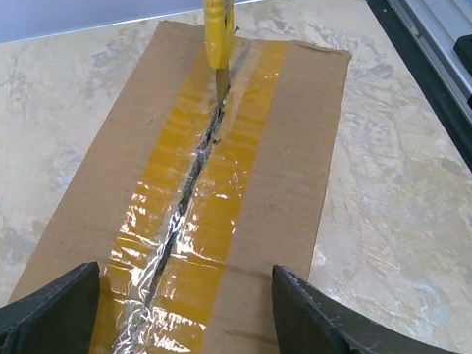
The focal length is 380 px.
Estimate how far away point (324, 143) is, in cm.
18.3
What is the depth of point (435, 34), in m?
0.408
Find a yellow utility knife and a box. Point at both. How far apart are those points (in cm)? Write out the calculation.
Yellow utility knife: at (215, 7), depth ≈ 15.3 cm
Box: at (189, 197), depth ≈ 16.8 cm
Difference in the image plane ≈ 7.7 cm
Depth difference = 16.8 - 15.3 = 1.5 cm
Total distance = sqrt(difference in the image plane^2 + depth difference^2) = sqrt(7.7^2 + 1.5^2) = 7.8 cm
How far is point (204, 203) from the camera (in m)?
0.167
